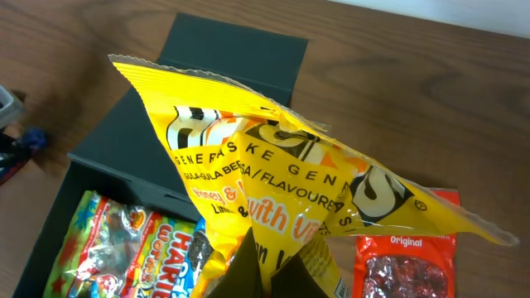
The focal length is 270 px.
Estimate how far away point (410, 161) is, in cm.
31.8
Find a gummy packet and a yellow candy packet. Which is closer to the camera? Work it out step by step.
Gummy packet: at (403, 268), depth ≈ 27.2 cm
Yellow candy packet: at (277, 180), depth ≈ 8.5 cm
Comparison: 8.5 < 27.2
Closer: yellow candy packet
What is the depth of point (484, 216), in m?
0.296
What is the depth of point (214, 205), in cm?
10.5
